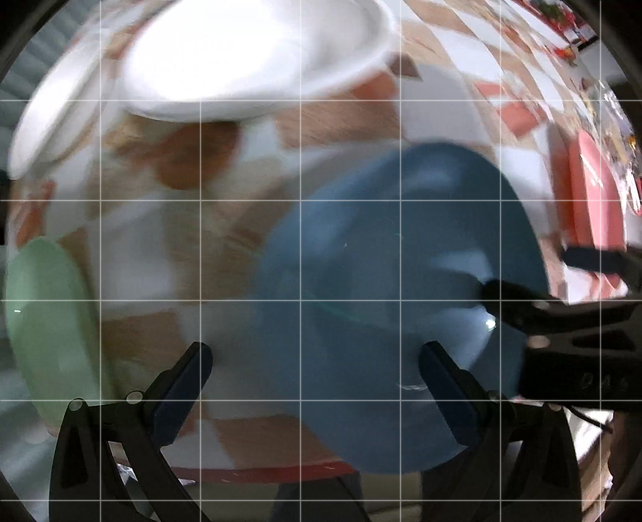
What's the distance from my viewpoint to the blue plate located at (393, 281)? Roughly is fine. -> approximately 11 cm
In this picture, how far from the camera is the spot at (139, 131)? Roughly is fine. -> approximately 10 cm
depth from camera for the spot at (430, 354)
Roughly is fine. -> approximately 9 cm
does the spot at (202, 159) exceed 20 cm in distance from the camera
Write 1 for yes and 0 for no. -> 0
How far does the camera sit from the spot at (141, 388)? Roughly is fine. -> approximately 11 cm
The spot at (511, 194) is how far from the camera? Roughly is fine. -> approximately 11 cm
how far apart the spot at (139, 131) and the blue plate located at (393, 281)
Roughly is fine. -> approximately 17 cm
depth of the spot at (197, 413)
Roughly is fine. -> approximately 11 cm
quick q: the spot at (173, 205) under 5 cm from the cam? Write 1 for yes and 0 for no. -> 0
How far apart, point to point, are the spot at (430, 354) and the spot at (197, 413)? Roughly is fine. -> approximately 13 cm
